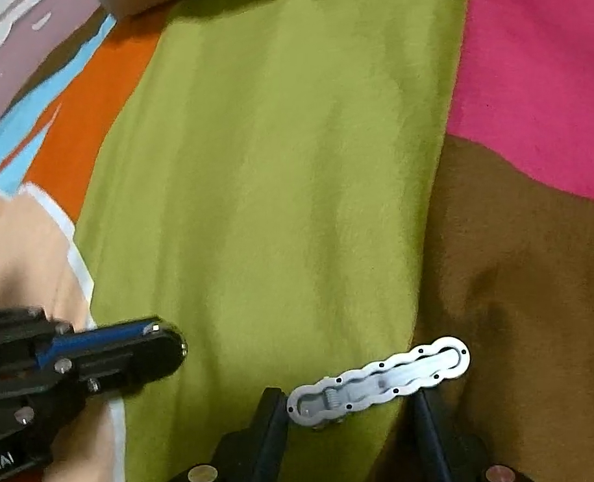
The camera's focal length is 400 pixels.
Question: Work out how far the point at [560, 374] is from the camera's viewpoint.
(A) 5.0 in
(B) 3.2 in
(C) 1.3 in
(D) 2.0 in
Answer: B

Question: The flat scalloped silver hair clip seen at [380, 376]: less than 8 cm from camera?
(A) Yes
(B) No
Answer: B

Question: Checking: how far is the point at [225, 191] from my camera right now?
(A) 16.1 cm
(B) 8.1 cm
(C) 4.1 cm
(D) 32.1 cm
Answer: A

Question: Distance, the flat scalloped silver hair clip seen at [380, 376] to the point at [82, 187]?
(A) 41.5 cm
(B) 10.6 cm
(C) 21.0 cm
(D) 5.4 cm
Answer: C

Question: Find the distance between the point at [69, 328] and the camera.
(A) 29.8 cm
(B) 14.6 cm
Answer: B

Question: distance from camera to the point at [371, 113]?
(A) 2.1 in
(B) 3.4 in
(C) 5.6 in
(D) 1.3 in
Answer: C

